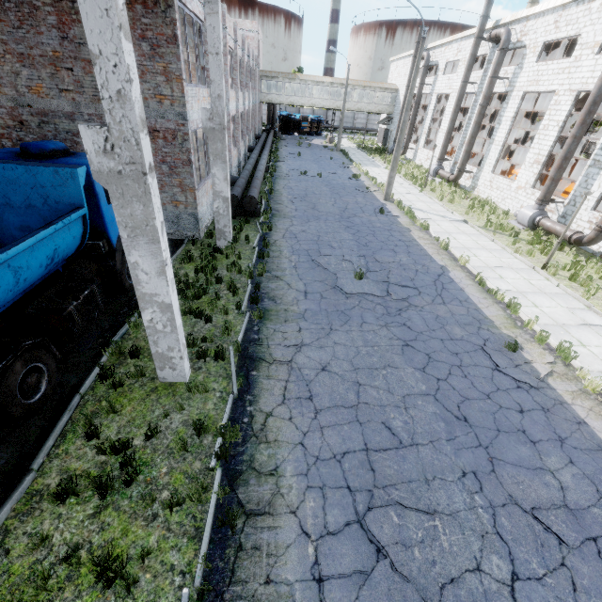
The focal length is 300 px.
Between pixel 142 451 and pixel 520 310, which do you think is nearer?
pixel 142 451

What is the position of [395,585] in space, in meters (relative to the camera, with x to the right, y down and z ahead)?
(1.27, 3.82, 4.04)

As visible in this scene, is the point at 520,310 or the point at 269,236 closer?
the point at 520,310

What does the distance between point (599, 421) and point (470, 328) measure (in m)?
3.41

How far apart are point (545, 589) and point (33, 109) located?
56.5ft

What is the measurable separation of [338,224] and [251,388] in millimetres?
11520

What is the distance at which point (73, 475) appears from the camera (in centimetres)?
492

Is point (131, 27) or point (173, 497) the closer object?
point (173, 497)

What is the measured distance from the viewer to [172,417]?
5922mm

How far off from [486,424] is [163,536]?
629 cm

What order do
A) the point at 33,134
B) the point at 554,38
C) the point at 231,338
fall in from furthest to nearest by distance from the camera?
the point at 554,38 > the point at 33,134 > the point at 231,338

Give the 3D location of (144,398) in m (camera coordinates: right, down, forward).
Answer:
(-3.24, 2.01, 6.22)

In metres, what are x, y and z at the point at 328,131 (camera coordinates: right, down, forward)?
(5.78, -35.38, 62.72)

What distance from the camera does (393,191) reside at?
2319cm

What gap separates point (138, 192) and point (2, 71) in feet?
34.1

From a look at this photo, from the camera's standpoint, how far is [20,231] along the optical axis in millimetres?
6926

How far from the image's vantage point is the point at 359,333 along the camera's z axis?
854cm

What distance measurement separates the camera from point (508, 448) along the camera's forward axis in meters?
5.94

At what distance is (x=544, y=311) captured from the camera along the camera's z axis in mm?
10297

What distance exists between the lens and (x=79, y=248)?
23.5ft

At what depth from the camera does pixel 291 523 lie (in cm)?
460

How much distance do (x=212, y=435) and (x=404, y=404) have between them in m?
4.07

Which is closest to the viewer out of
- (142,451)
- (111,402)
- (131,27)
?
(142,451)
